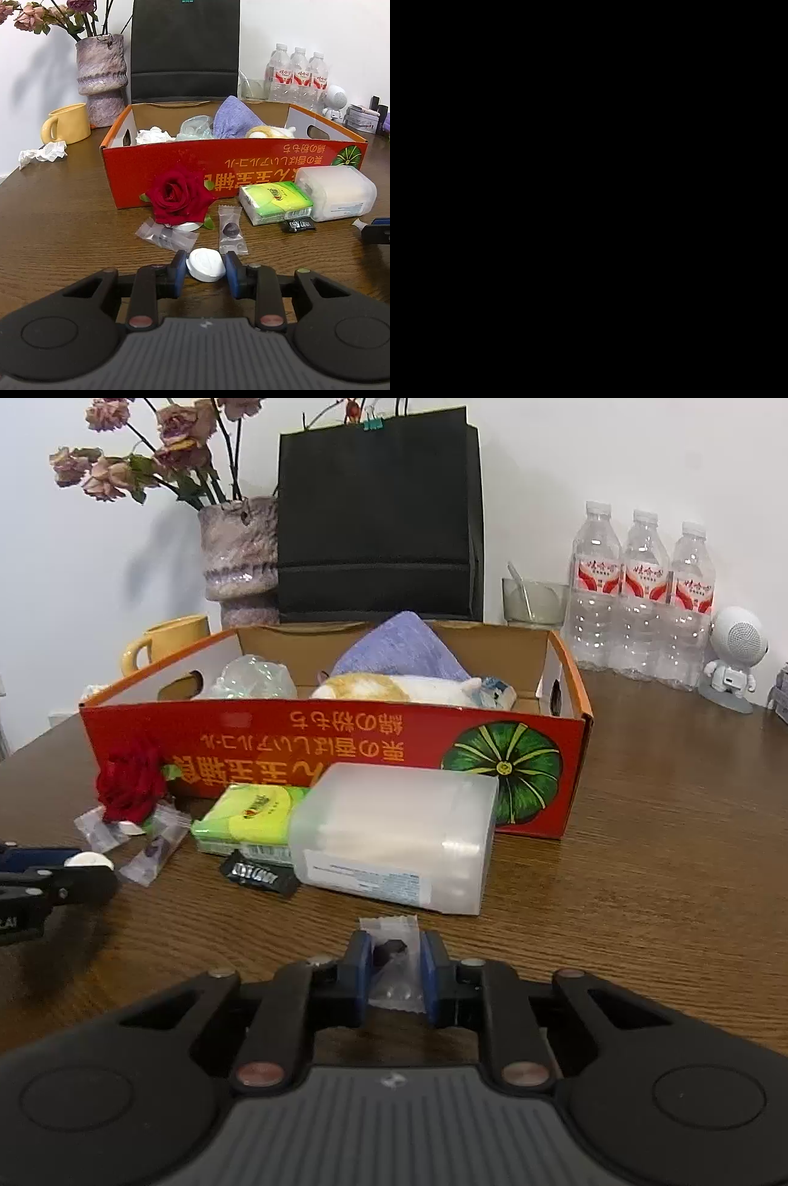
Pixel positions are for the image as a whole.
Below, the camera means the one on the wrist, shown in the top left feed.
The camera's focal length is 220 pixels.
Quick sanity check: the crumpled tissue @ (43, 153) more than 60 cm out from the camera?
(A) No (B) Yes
A
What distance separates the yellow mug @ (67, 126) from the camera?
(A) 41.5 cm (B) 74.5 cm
A
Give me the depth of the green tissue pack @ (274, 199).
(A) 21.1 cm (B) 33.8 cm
A
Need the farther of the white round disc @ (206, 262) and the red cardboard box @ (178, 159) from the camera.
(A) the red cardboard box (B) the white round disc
A
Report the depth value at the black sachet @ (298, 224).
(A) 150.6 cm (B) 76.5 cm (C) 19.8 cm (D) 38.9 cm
C
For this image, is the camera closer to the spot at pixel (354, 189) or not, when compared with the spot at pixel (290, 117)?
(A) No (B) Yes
B
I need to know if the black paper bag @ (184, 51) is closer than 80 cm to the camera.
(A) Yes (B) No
A
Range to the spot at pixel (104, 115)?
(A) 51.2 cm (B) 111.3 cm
A
